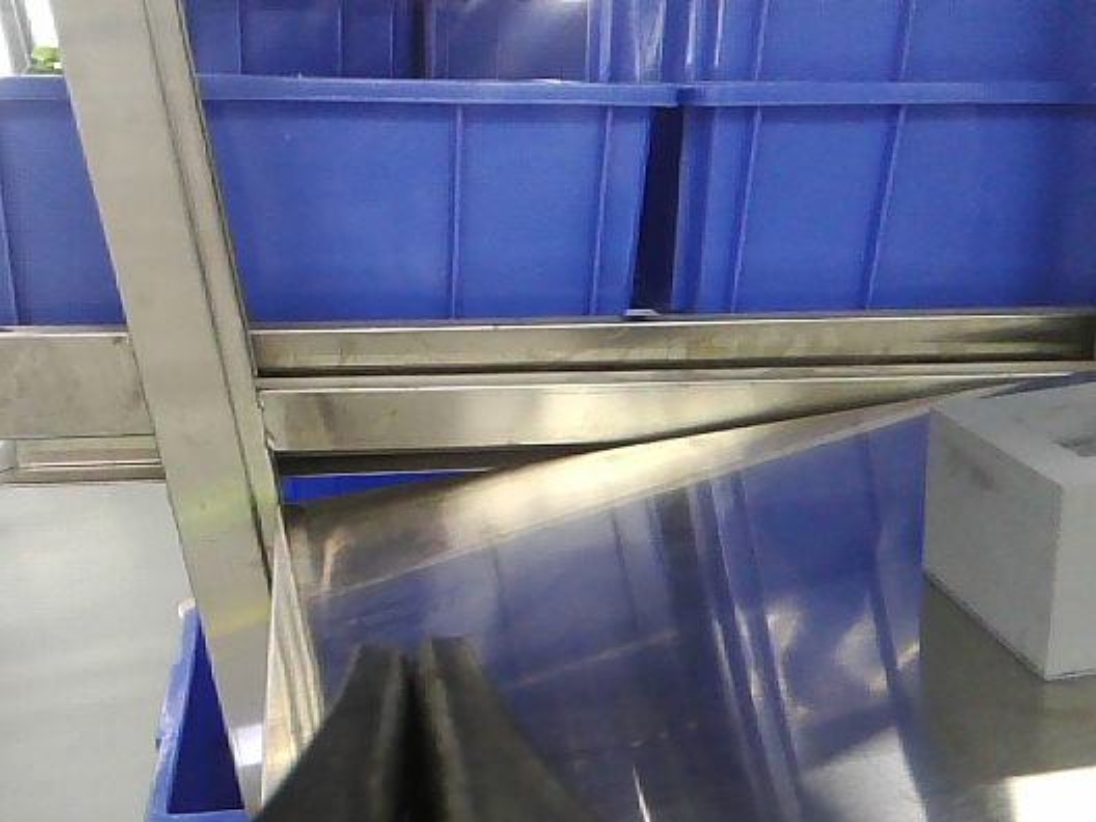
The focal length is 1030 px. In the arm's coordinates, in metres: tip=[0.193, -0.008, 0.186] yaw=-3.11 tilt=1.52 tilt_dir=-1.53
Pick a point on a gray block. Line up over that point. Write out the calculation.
Gray block: at (1014, 530)
Going straight down, the gripper lands: below the image
Gap right in the image ≈ 0.222 m
Gap up in the image ≈ 0.242 m
Image right, in the arm's axes = (cos(yaw), sin(yaw)) = (cos(-3.11), sin(-3.11)) = (-1.000, -0.032)
Image up, in the arm's axes = (-sin(yaw), cos(yaw)) = (0.032, -1.000)
Move = gap right * image right + gap up * image up = 0.222 * (-1.000, -0.032) + 0.242 * (0.032, -1.000) = (-0.214, -0.249) m
Target = tip + move = (0.193, -0.008) + (-0.214, -0.249) = (-0.021, -0.257) m
Distance to move = sqrt((-0.214)^2 + (-0.249)^2) = 0.328 m
Lined up before moving (within 0.02 m)? 0.328 >= 0.02, so no
